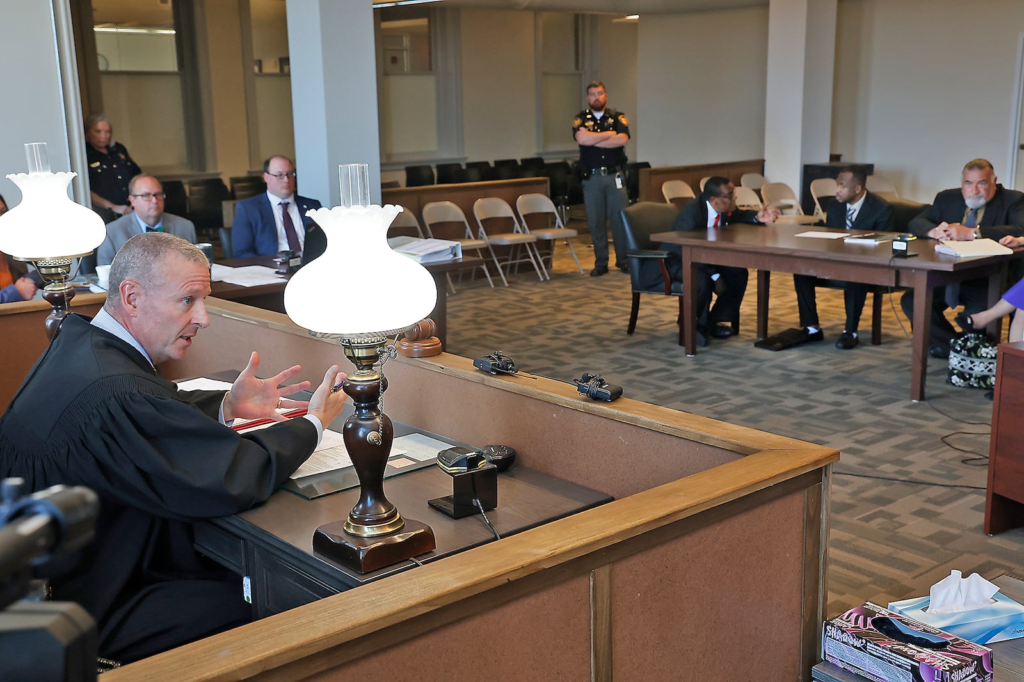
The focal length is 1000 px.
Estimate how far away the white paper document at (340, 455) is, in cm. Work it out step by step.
Endpoints: (290, 478), (404, 451)
Physical size: about 30.4 cm
Size in the image = sqrt((404 - 290)^2 + (478 - 451)^2) = 117 px
Depth = focal length * physical size / size in the image = 1000 * 30.4 / 117 = 259.8 cm
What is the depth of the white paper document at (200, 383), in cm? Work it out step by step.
Endpoints: (175, 384), (232, 383)
Physical size: about 18.2 cm
Size in the image = sqrt((232 - 175)^2 + (384 - 383)^2) = 57 px
Depth = focal length * physical size / size in the image = 1000 * 18.2 / 57 = 319.3 cm
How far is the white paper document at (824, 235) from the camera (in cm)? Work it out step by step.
Endpoints: (797, 233), (847, 236)
Physical size: about 33.4 cm
Size in the image = sqrt((847 - 797)^2 + (236 - 233)^2) = 50 px
Depth = focal length * physical size / size in the image = 1000 * 33.4 / 50 = 668.0 cm
